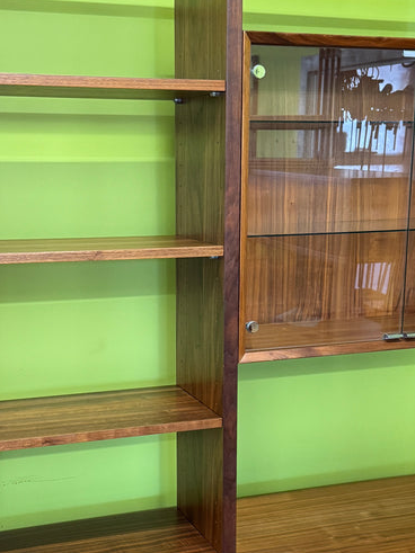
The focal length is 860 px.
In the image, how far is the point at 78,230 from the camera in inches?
62.9

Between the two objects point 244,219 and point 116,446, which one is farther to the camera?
point 116,446

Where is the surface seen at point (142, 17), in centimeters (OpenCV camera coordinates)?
(-12, -46, 160)

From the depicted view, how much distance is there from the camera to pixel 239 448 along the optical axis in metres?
1.76

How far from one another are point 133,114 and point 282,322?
0.48 m

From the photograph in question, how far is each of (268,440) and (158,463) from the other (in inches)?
9.6

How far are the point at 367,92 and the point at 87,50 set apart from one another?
0.50 metres

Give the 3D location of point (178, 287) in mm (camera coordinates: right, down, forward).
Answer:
(-54, 23, 1625)

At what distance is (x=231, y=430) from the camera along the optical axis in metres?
1.44

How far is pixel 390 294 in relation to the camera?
157cm

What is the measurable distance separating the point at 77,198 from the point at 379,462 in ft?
2.94

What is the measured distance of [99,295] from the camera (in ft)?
5.31

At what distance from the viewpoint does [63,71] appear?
1556 millimetres

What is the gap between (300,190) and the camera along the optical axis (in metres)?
1.50

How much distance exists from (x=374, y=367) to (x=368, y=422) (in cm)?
12

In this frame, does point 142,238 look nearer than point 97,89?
No

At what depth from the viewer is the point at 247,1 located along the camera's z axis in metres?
1.67

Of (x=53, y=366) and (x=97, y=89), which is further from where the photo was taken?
(x=53, y=366)

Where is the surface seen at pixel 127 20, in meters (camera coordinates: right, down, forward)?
(-0.14, -0.45, 1.59)

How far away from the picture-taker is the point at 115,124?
1.60 meters

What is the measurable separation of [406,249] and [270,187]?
0.31 metres
